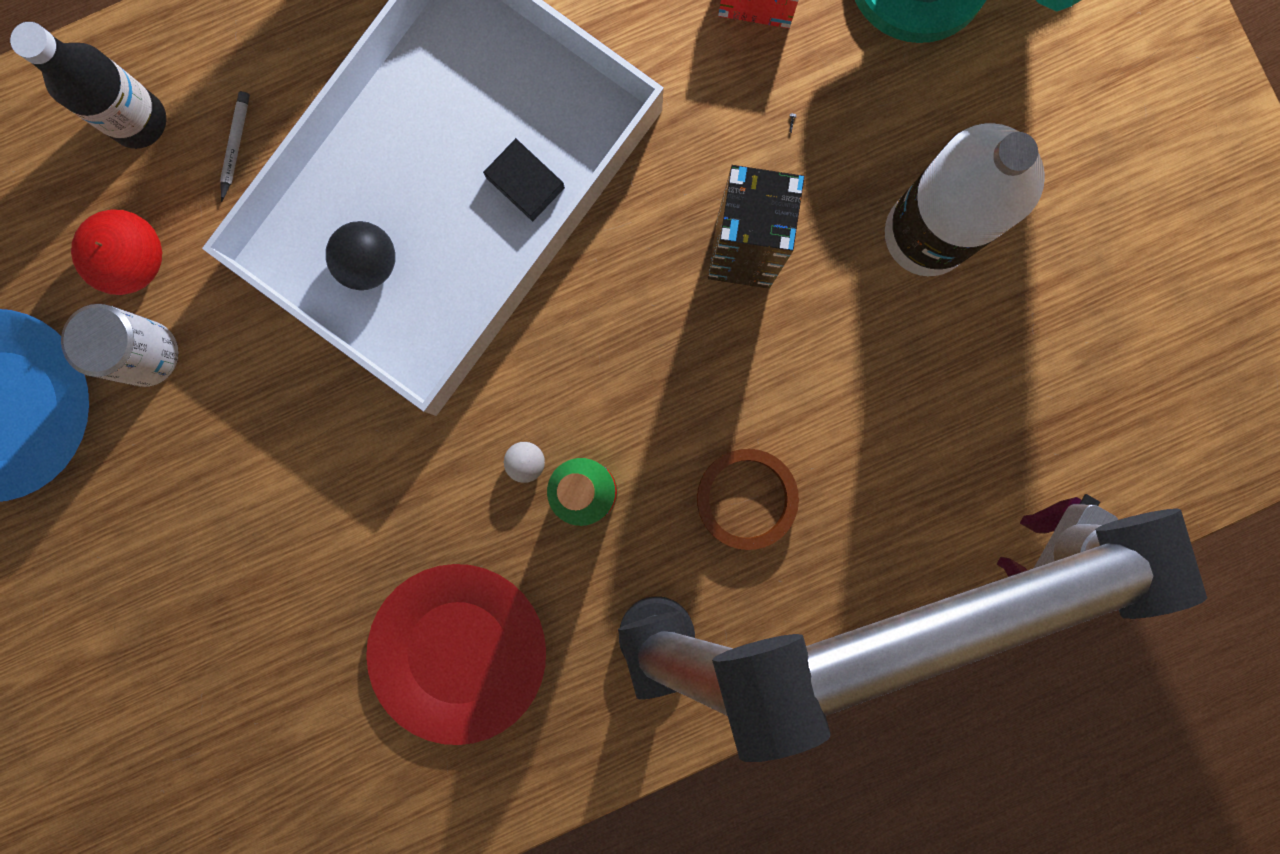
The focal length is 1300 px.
the roll of tape at [788, 504] est. width: 0.10 meters
nearer the camera, the marker at [234, 142] or the box at [755, 226]: The box
the roll of tape at [788, 504] depth from viewpoint: 1.27 meters
